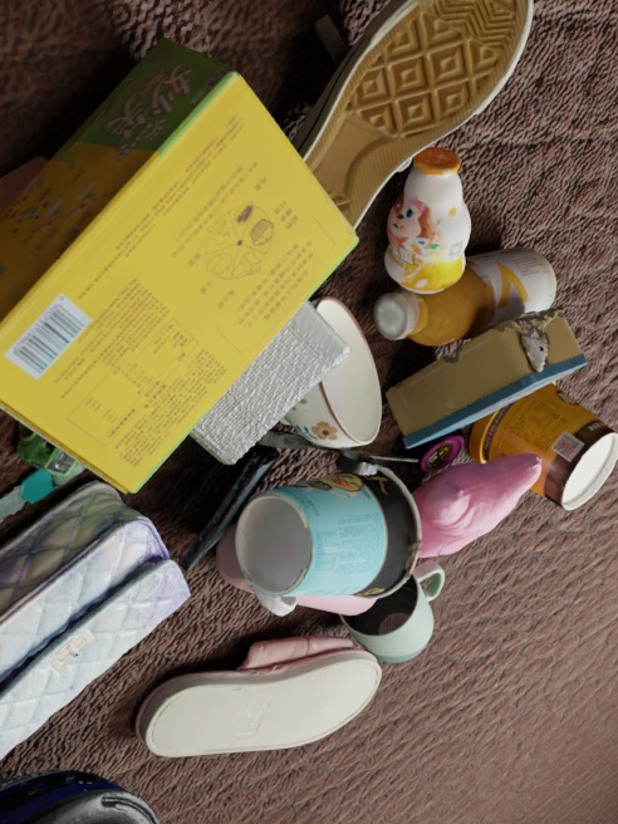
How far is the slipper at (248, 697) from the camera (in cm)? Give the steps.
Opposite edges: (137, 713), (381, 679)
Physical size across the view ≈ 23.5 cm
Size in pixels = √((381 − 137)² + (713 − 679)²) = 246 px
Focal length ≈ 1150 px
Depth = focal length × physical size / size in pixels = 1150 × 23.5 / 246 = 109.9 cm
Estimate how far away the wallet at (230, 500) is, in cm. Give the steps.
Opposite edges: (268, 446), (185, 572)
Physical size across the view ≈ 11.5 cm
Size in pixels = √((268 − 185)² + (572 − 446)²) = 151 px
Depth = focal length × physical size / size in pixels = 1150 × 11.5 / 151 = 87.6 cm
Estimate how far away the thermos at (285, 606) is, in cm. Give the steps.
Opposite edges: (220, 539), (363, 612)
Physical size across the view ≈ 14.0 cm
Size in pixels = √((363 − 220)² + (612 − 539)²) = 161 px
Depth = focal length × physical size / size in pixels = 1150 × 14.0 / 161 = 100.0 cm
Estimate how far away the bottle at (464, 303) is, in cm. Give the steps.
Opposite edges: (377, 330), (552, 266)
Physical size across the view ≈ 15.6 cm
Size in pixels = √((552 − 377)² + (330 − 266)²) = 186 px
Depth = focal length × physical size / size in pixels = 1150 × 15.6 / 186 = 96.5 cm
